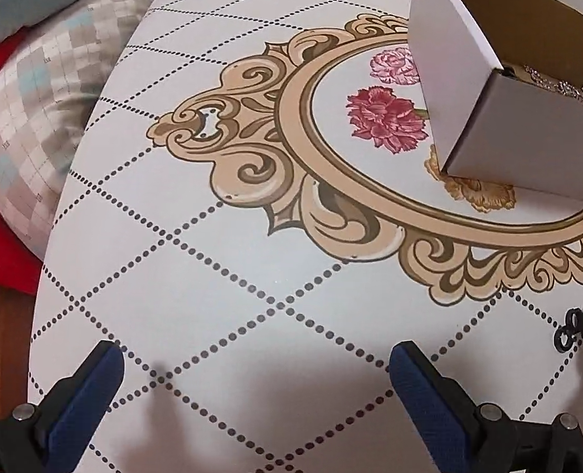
Need depth of point (392, 426) from the camera.
(A) 112 mm (B) 167 mm
A
Say the depth of the gold flower medallion at (357, 144).
(A) 158 mm (B) 74 mm (C) 35 mm
A
What's the depth of the white table at (252, 291) in this frame?
(A) 294 mm (B) 200 mm (C) 433 mm (D) 136 mm
D
